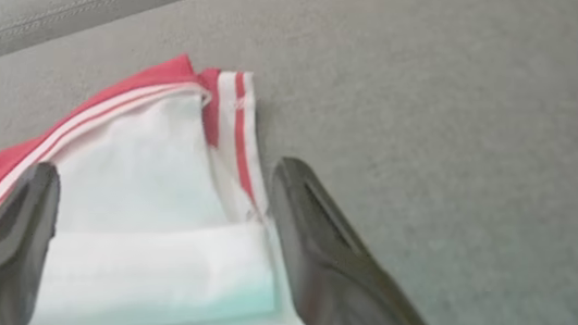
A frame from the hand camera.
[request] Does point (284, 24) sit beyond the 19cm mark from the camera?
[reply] Yes.
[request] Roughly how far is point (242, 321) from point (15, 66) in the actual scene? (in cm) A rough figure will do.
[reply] approx 25cm
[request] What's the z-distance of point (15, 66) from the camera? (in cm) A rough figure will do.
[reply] It's about 31cm away.
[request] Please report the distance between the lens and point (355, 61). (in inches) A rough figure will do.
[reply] 10in.
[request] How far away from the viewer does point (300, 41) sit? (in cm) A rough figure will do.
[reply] That's 26cm.
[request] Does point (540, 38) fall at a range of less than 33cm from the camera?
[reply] Yes.
